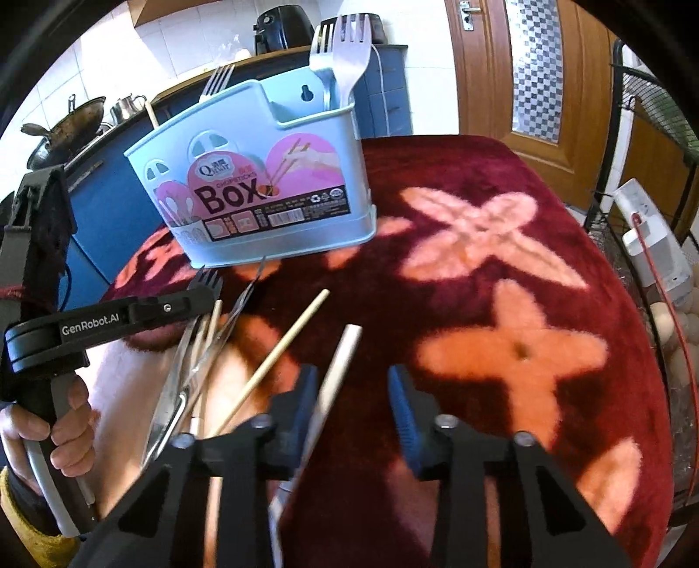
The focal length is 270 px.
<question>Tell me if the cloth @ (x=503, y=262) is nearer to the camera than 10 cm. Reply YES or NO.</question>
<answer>NO</answer>
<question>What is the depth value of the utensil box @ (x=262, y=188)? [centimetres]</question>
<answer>17 cm</answer>
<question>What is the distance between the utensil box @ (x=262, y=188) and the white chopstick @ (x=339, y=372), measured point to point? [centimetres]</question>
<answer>13 cm</answer>
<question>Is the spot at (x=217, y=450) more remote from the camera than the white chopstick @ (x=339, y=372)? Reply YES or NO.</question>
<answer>NO</answer>
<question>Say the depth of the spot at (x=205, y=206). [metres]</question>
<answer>0.18 m</answer>
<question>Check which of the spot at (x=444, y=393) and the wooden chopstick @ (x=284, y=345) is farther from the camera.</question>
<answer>the wooden chopstick @ (x=284, y=345)</answer>
